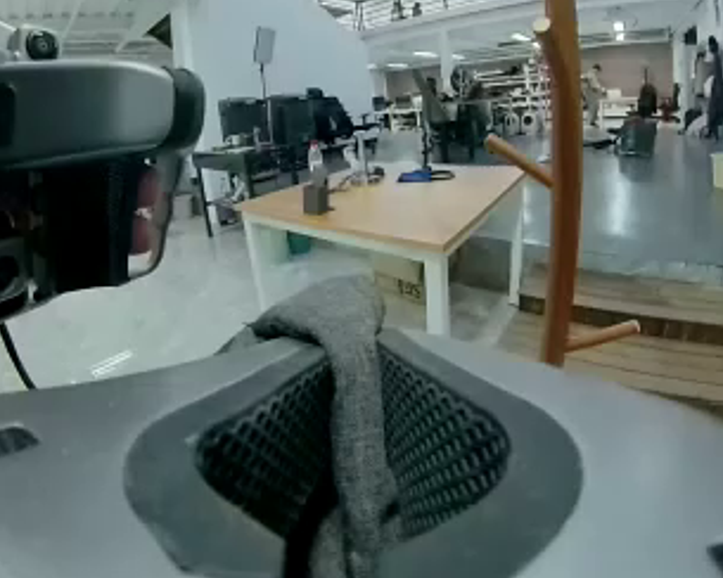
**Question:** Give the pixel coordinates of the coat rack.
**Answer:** <548, 41>

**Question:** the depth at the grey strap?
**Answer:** Roughly 0.10 meters

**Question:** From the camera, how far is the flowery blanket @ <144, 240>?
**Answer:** The camera can't see the flowery blanket from here.

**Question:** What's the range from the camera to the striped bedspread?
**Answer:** I can't find the striped bedspread in this picture.

